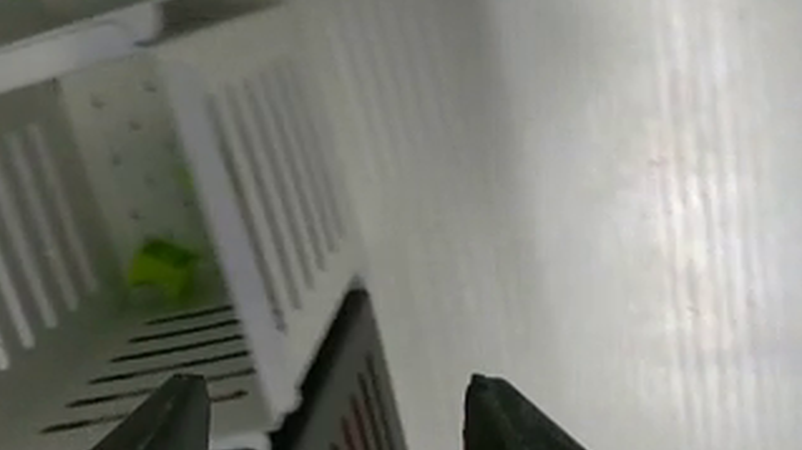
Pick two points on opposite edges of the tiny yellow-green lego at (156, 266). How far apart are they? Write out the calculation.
True span ≈ 1.8 cm
Edge pixels: (134, 259), (194, 280)
Apparent span = √((194 − 134)² + (280 − 259)²) = 64 px
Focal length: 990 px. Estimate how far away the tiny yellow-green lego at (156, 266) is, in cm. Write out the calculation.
Depth = focal length × true span ÷ apparent span = 990 × 1.8 ÷ 64 = 27.8 cm
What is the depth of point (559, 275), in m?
0.277
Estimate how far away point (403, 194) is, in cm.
27.7
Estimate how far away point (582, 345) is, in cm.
28.1
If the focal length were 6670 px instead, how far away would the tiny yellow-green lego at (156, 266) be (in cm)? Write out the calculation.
Depth = focal length × true span ÷ apparent span = 6670 × 1.8 ÷ 64 = 187.6 cm
